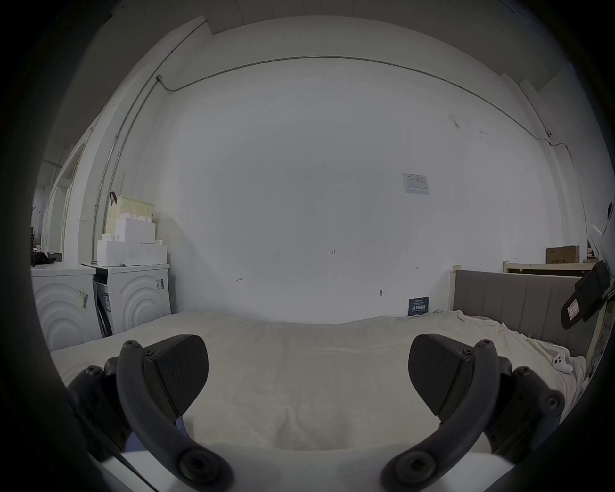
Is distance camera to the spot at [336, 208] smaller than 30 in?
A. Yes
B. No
B
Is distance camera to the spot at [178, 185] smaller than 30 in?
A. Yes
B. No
B
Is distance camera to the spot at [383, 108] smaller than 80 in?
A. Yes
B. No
A
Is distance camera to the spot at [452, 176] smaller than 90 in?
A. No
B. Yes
B
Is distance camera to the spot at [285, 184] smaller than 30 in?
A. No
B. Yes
A
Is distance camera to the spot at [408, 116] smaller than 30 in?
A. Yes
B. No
B
